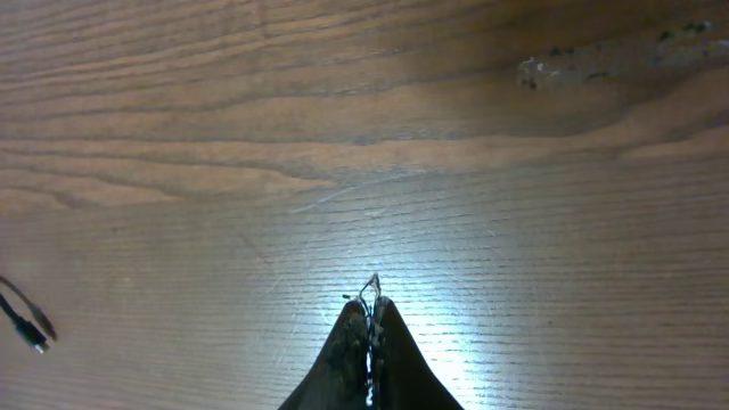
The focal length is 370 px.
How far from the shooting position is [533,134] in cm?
17.6

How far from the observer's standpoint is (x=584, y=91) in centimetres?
16.8

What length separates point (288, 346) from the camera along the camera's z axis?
231 mm

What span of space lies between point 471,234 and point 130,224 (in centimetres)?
21.9

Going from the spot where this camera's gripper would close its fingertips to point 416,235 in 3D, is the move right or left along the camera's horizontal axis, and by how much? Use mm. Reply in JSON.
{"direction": "right", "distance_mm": 30}

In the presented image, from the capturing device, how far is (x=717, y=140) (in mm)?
158

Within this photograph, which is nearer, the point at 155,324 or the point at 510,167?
the point at 510,167

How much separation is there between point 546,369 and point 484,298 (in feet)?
0.159

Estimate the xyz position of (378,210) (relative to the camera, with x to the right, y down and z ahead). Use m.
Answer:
(0.010, 0.004, 0.202)

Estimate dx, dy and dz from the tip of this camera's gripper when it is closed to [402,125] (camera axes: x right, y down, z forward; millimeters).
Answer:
(22, -75, 96)

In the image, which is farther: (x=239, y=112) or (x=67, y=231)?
(x=67, y=231)

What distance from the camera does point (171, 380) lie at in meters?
0.261

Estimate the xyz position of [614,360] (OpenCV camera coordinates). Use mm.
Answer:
(127, 79, 183)

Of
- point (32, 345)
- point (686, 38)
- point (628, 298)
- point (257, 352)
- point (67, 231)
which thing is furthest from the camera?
point (32, 345)

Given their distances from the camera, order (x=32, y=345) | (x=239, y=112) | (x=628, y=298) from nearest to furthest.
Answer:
1. (x=628, y=298)
2. (x=239, y=112)
3. (x=32, y=345)

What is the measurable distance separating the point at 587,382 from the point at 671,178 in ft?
0.355

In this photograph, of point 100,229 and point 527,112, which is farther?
point 100,229

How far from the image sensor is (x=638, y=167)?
0.548ft

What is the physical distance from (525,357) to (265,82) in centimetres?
20.5

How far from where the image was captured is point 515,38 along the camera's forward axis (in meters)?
0.171

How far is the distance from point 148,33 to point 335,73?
122mm

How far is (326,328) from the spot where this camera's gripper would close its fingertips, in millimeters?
135

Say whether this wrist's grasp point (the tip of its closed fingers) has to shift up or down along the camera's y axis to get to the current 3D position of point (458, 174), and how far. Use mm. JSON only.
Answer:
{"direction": "up", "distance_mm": 49}

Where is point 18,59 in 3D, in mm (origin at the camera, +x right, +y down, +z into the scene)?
(-232, -97, 249)

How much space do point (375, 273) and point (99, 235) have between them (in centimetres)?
19.7

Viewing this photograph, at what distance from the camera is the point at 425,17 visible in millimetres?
180

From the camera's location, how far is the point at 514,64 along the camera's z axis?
0.173 meters
